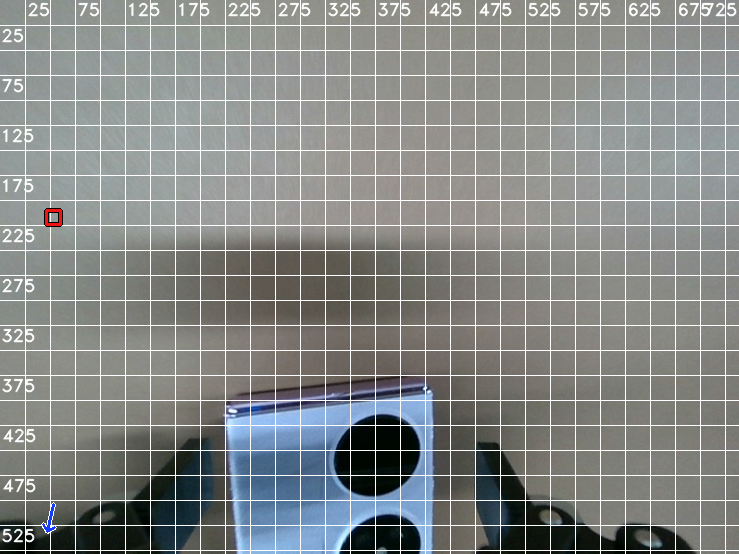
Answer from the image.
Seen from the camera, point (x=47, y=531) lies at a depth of 14.9 cm.
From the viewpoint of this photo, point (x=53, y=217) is 13.4 cm away.
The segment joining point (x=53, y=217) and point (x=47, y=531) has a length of 10.5 cm.
